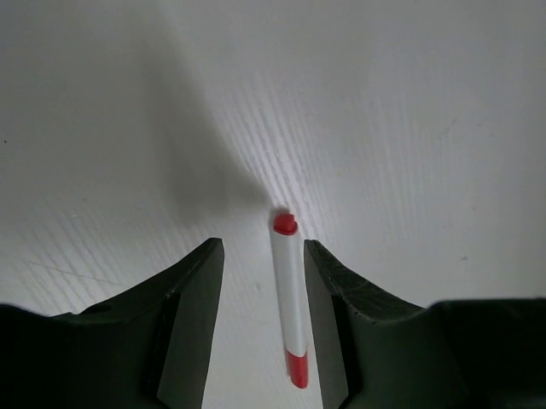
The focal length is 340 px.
Does the extended centerline of the gripper come within 0.51 inches of the thin white red-tipped pen @ (285, 238)?
A: Yes
B: No
B
